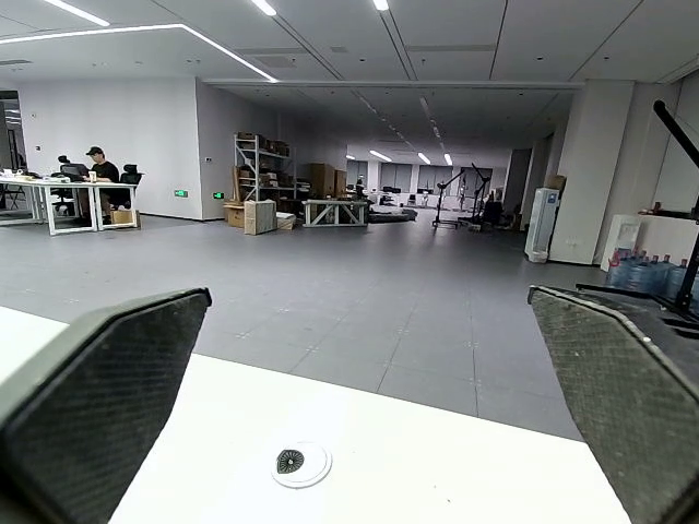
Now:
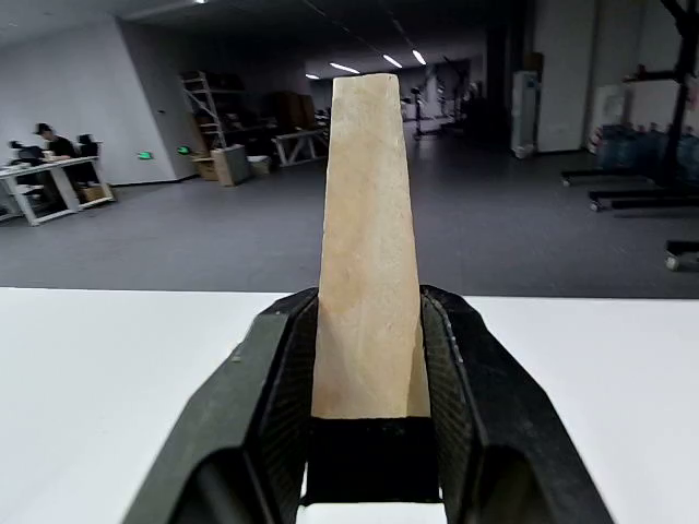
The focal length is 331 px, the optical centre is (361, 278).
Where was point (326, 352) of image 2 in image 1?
out of view
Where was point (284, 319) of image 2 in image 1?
on the gripper
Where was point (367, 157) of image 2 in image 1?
out of view
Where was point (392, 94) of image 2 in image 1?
moved
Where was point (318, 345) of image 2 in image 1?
out of view
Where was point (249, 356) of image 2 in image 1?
on the gripper
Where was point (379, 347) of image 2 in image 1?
out of view
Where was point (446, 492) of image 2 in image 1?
on the gripper
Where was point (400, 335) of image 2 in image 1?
out of view
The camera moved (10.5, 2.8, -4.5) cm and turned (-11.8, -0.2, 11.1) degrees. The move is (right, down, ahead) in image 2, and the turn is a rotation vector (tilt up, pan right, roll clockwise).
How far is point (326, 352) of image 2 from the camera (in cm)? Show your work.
Same point in image 1: out of view, so can't triangulate
Depth ~ 8.9 cm
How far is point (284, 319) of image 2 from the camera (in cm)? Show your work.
Same point in image 1: it moves with the camera, so can't triangulate
Depth ~ 7.7 cm
